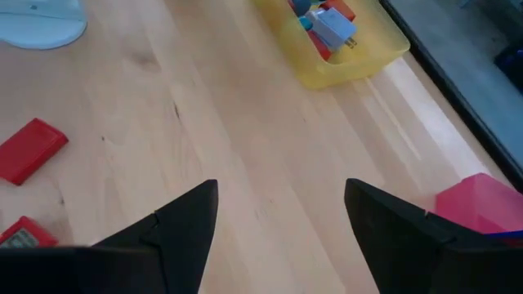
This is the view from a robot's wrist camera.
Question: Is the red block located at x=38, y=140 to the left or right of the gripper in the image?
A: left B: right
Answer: A

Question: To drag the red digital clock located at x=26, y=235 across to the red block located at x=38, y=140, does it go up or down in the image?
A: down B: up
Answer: B

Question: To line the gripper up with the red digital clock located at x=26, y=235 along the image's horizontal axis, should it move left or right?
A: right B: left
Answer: B

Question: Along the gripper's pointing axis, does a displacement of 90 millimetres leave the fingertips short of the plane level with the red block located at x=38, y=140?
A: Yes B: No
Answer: A

